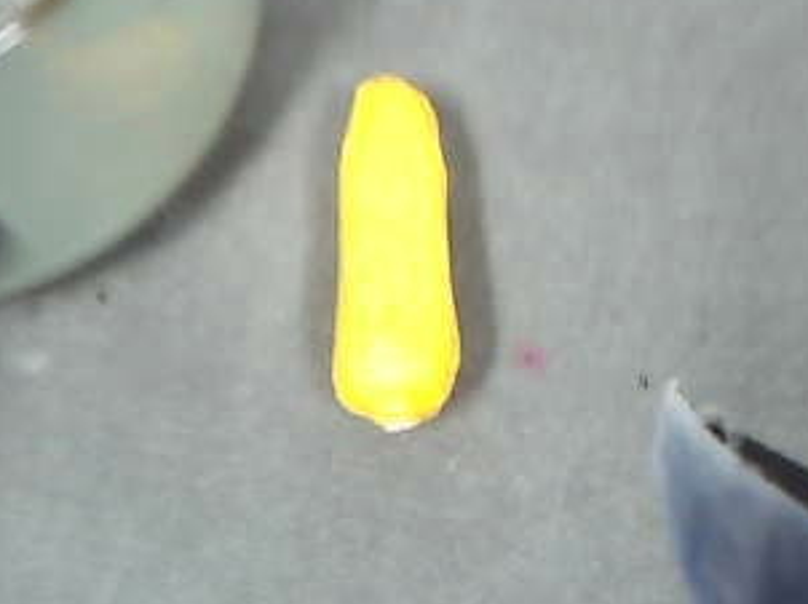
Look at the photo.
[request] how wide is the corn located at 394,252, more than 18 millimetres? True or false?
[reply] True
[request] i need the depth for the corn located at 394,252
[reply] 0.397 metres, roughly.
